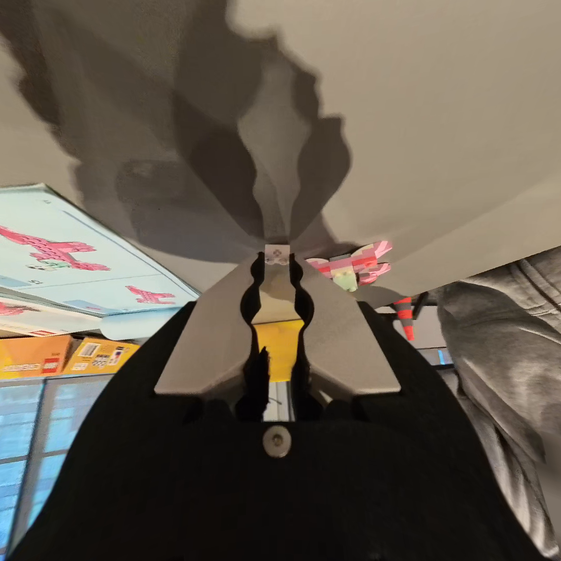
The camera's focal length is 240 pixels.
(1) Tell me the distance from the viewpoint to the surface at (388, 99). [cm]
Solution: approx. 7.1 cm
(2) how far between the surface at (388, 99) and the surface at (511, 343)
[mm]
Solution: approx. 316 mm
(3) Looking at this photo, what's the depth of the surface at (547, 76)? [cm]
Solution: approx. 6.8 cm
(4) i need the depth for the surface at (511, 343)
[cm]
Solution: approx. 25.8 cm
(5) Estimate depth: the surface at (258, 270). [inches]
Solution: approx. 4.7 in
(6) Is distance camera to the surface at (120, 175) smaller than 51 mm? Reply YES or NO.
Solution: NO
